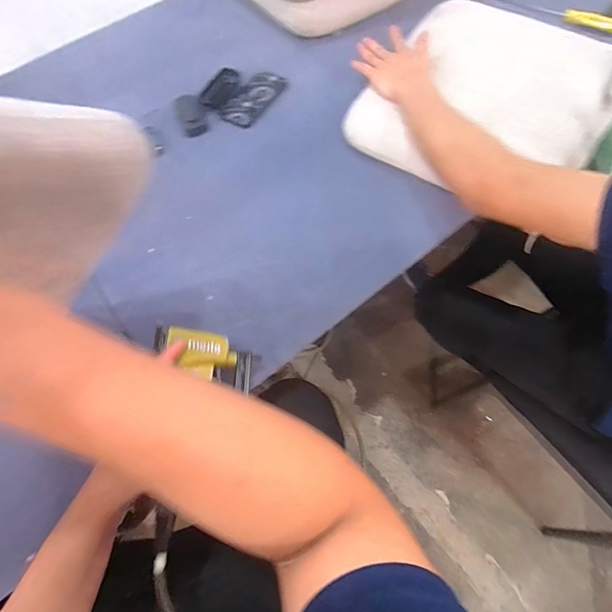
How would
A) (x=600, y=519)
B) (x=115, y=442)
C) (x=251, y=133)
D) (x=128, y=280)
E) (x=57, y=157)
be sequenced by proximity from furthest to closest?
(x=600, y=519)
(x=251, y=133)
(x=128, y=280)
(x=115, y=442)
(x=57, y=157)

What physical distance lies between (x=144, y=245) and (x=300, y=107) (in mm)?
448

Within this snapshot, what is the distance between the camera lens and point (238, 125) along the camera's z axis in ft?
2.404

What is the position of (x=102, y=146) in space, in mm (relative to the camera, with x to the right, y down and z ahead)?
(-167, -130, 283)

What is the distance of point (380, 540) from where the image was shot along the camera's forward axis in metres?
0.213

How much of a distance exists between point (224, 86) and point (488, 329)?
895mm

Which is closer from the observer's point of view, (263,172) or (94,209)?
(94,209)

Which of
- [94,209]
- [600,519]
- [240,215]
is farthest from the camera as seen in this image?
[600,519]

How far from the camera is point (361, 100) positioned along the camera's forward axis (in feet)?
2.196

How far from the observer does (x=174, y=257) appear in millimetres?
607

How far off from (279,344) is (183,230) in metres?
0.282

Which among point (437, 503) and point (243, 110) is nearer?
point (243, 110)

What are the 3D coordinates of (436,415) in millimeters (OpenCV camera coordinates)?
(463, 390, 1226)

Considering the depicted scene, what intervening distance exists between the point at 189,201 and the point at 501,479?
1.240 metres

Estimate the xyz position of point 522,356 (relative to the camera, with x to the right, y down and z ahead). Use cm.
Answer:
(52.8, 12.3, 84.4)

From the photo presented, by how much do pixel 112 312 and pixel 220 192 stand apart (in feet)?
0.960

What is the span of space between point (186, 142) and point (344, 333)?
91.6 centimetres

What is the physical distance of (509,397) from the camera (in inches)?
34.50

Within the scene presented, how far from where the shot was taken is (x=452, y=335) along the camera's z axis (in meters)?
1.037

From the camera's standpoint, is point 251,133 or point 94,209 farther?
point 251,133

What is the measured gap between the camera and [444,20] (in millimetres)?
666

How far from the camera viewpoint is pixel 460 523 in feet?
3.566

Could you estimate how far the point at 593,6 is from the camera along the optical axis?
84.8 centimetres
